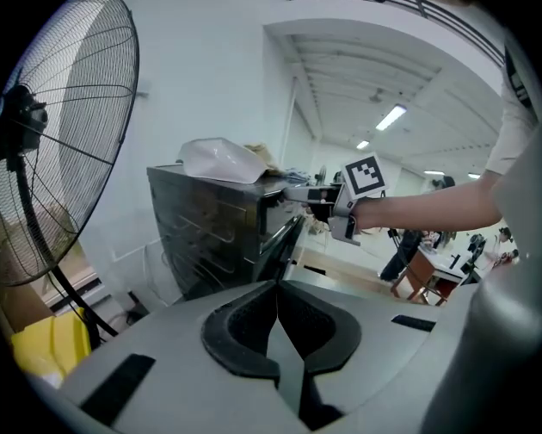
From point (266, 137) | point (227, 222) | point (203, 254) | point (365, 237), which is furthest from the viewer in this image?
point (365, 237)

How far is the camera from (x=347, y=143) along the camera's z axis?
4.25 metres

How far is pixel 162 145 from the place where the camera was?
550mm

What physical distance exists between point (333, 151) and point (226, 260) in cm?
563.8

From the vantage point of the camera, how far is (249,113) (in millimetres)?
1063

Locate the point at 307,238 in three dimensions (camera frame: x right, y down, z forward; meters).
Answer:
(0.661, 0.382, 2.289)

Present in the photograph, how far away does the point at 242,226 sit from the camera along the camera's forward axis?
0.23 m

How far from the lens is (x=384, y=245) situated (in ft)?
8.02

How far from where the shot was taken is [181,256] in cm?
40.4

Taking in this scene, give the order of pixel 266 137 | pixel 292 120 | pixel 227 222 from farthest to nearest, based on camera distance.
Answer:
pixel 292 120 > pixel 266 137 > pixel 227 222

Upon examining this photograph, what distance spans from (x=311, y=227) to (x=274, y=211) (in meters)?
2.29

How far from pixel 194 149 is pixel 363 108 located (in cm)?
365.5

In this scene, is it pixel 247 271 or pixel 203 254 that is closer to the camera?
pixel 247 271

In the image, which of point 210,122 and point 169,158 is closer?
point 169,158

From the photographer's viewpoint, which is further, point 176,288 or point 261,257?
point 176,288

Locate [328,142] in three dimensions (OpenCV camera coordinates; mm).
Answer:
(2290, -3008, 4580)

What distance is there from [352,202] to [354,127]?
4.53 m

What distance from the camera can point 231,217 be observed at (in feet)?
0.75

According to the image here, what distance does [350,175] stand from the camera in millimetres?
185

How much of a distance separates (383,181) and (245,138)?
1.29 meters

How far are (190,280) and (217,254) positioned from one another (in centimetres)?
30.3

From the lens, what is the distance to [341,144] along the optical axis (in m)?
4.41

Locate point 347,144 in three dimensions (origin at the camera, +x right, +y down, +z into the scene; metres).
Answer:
(2.984, -2.878, 4.308)
